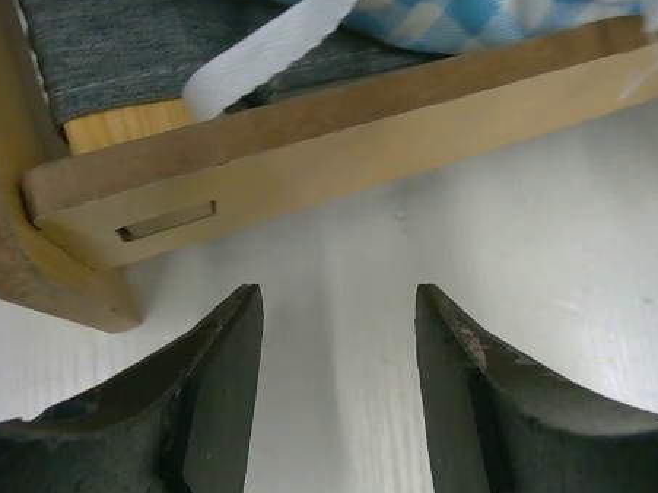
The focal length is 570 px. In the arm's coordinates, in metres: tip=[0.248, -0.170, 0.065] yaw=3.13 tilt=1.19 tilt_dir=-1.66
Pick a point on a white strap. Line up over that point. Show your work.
White strap: at (280, 43)
Spot straight below the gripper: (307, 326)
Gap right in the image ≈ -0.020 m
Gap up in the image ≈ 0.038 m
Image right, in the arm's axes = (cos(yaw), sin(yaw)) = (cos(3.13), sin(3.13)) = (-1.000, 0.012)
Image up, in the arm's axes = (-sin(yaw), cos(yaw)) = (-0.012, -1.000)
Move = gap right × image right + gap up × image up = -0.020 × (-1.000, 0.012) + 0.038 × (-0.012, -1.000) = (0.020, -0.038) m
Goal = tip + move = (0.248, -0.170) + (0.020, -0.038) = (0.268, -0.208) m
Distance to move = √(0.020² + (-0.038)²) = 0.043 m
Lined up to begin with (within 0.02 m)? 0.043 ≥ 0.02, so no
